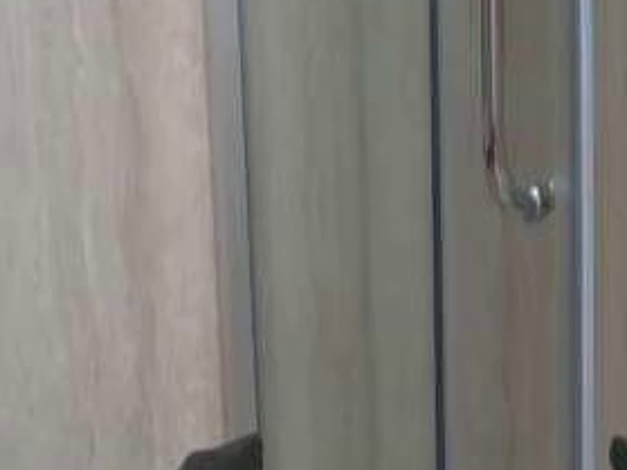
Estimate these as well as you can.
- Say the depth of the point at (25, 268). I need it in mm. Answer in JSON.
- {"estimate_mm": 733}
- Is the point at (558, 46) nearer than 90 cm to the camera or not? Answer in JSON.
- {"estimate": true}
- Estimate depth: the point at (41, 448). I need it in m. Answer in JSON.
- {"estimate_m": 0.757}
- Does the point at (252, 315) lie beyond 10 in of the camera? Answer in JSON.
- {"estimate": true}
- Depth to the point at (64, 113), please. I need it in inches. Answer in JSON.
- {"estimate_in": 28.7}
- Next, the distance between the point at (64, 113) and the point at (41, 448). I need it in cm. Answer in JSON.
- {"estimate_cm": 24.6}
